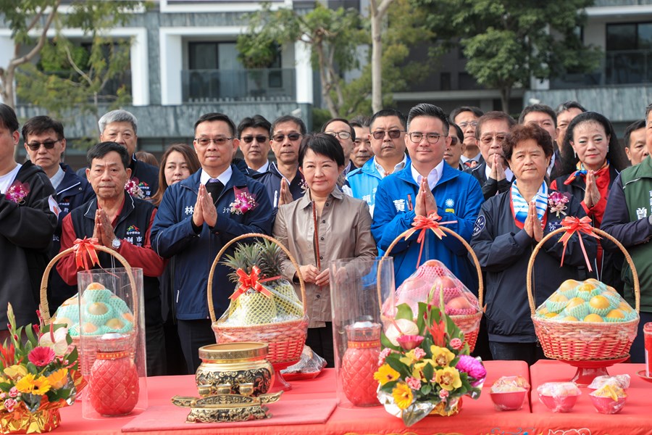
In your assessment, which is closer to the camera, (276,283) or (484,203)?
(276,283)

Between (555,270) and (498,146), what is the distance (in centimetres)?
140

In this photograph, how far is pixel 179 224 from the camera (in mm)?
4090

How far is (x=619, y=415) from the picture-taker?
2631 millimetres

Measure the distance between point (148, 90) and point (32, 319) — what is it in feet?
55.1

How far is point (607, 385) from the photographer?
2695 millimetres

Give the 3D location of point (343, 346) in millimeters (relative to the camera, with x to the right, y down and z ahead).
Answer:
(61, 448, 2840)

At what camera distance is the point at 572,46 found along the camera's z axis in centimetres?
2028

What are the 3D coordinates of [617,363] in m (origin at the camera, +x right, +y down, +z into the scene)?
(1.14, 0.57, 3.21)

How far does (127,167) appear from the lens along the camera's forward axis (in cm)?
473

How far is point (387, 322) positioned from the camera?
9.20 feet

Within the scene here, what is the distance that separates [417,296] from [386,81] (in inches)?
636

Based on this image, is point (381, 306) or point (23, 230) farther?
point (23, 230)

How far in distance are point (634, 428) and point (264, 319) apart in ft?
4.36

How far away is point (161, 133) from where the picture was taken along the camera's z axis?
19547 millimetres

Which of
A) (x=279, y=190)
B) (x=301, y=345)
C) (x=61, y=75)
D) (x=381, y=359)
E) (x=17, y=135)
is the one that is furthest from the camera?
(x=61, y=75)

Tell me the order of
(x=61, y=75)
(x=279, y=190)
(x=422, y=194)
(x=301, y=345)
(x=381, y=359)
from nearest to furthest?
(x=381, y=359)
(x=301, y=345)
(x=422, y=194)
(x=279, y=190)
(x=61, y=75)

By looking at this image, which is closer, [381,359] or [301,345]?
[381,359]

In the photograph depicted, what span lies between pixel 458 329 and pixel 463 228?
1437 mm

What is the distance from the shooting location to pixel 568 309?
2.93 m

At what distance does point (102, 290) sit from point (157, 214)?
1412mm

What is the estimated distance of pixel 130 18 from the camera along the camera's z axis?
1811cm

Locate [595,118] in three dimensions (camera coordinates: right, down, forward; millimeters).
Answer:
(1555, -570, 4727)
